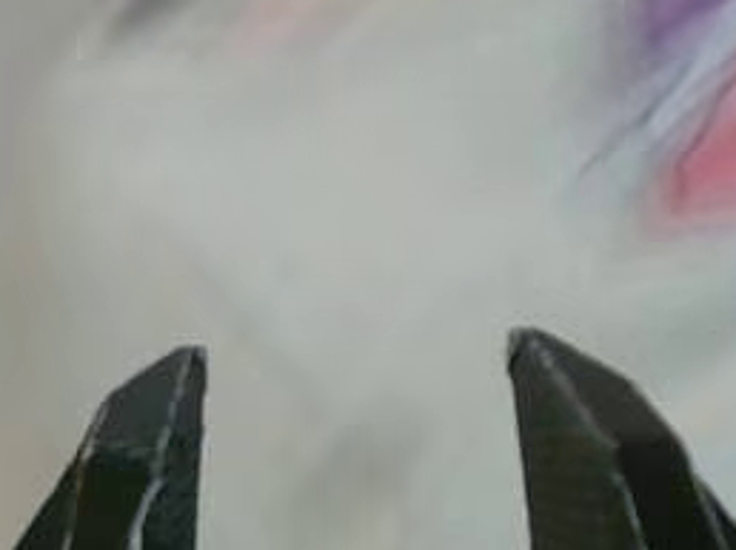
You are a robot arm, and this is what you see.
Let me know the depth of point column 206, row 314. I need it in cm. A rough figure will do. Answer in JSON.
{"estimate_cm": 33}

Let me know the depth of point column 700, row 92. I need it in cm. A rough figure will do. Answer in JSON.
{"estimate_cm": 33}

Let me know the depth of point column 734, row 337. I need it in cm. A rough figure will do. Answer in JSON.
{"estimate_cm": 26}

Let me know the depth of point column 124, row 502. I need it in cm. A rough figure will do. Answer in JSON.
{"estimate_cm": 8}

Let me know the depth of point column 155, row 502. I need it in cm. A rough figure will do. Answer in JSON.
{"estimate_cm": 8}

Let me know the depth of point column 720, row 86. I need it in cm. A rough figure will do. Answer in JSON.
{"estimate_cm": 33}

